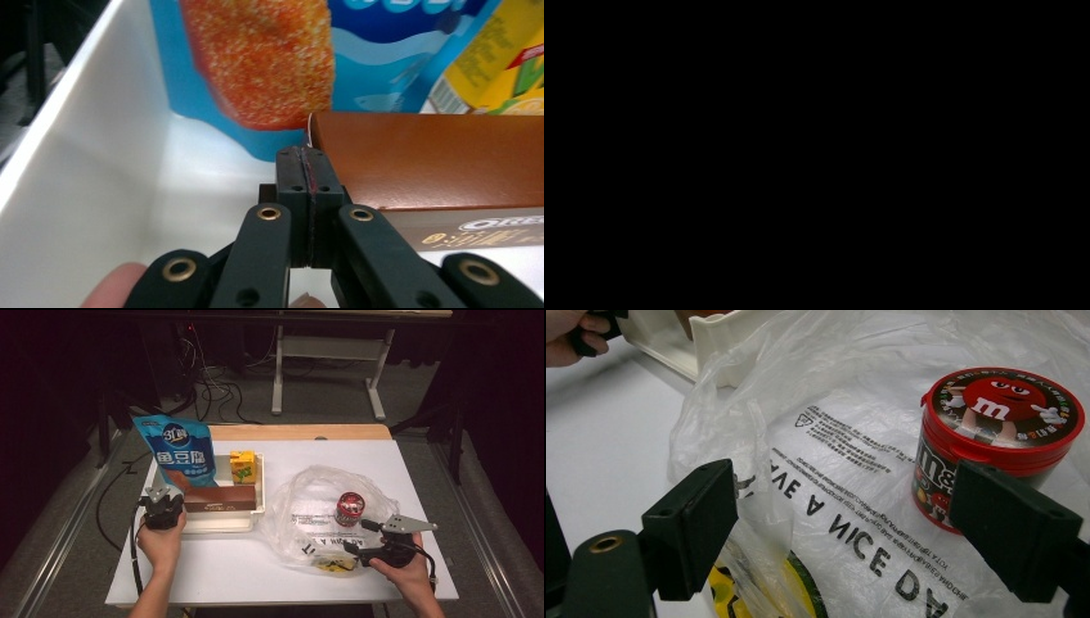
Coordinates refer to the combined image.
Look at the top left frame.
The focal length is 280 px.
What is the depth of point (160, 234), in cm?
13.5
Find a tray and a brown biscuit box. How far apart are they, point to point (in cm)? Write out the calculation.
Tray: at (95, 159), depth ~ 9.7 cm
Brown biscuit box: at (436, 159), depth ~ 9.7 cm
Offset in the image plane ~ 11.9 cm
Depth offset = 9.7 - 9.7 = 0.0 cm
Total distance = sqrt(offset in the image plane**2 + depth offset**2) = sqrt(11.9**2 + 0.0**2) = 11.9 cm
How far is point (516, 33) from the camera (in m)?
0.153
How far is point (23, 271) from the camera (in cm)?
6.6
